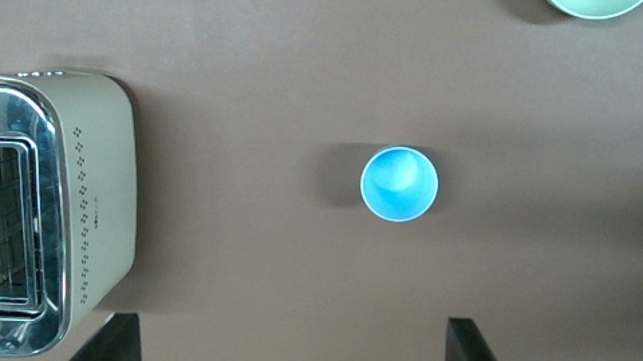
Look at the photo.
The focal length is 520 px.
If the image were flipped so that up becomes down, which side of the toaster at pixel x=38, y=141 would the blue cup at pixel x=398, y=178 be on, right or left? right
Panning which way, right or left, would carry the toaster at pixel x=38, y=141 out of view before it ever reaches the centre? right
